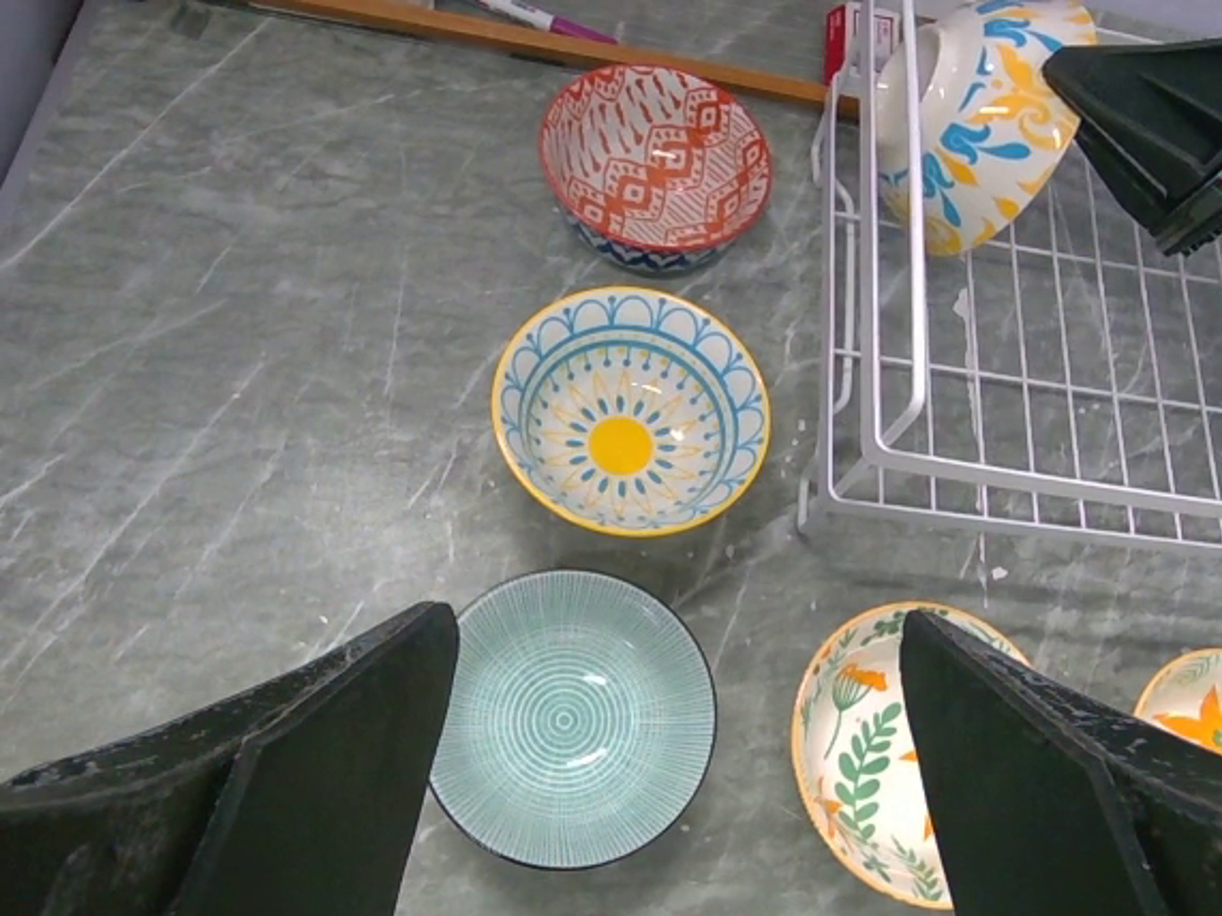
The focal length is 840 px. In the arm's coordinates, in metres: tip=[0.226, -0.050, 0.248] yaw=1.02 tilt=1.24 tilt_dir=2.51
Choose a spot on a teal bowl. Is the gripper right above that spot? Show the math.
Teal bowl: pixel (583, 715)
Where the gripper would land: (585, 747)
Error right in the picture ≈ -0.002 m
Error up in the picture ≈ 0.013 m
Picture right, in the arm's axes = (cos(yaw), sin(yaw)) = (cos(1.02), sin(1.02)) = (0.523, 0.852)
Picture up, in the arm's axes = (-sin(yaw), cos(yaw)) = (-0.852, 0.523)
Move = error right · picture right + error up · picture up = -0.002 · (0.523, 0.852) + 0.013 · (-0.852, 0.523) = (-0.012, 0.005) m
New position = tip + move = (0.226, -0.050) + (-0.012, 0.005) = (0.214, -0.045) m
Length of the move = √((-0.012)² + 0.005²) = 0.013 m
Lined up (within 0.02 m)? 0.013 < 0.02, so yes
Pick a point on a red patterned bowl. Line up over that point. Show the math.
Red patterned bowl: pixel (653, 159)
Where the gripper would land: (585, 747)
Error right in the picture ≈ 0.023 m
Error up in the picture ≈ 0.316 m
Picture right, in the arm's axes = (cos(yaw), sin(yaw)) = (cos(1.02), sin(1.02)) = (0.523, 0.852)
Picture up, in the arm's axes = (-sin(yaw), cos(yaw)) = (-0.852, 0.523)
Move = error right · picture right + error up · picture up = 0.023 · (0.523, 0.852) + 0.316 · (-0.852, 0.523) = (-0.257, 0.185) m
New position = tip + move = (0.226, -0.050) + (-0.257, 0.185) = (-0.031, 0.135) m
Length of the move = √((-0.257)² + 0.185²) = 0.317 m
Lined up before moving (within 0.02 m)? 0.317 ≥ 0.02, so no
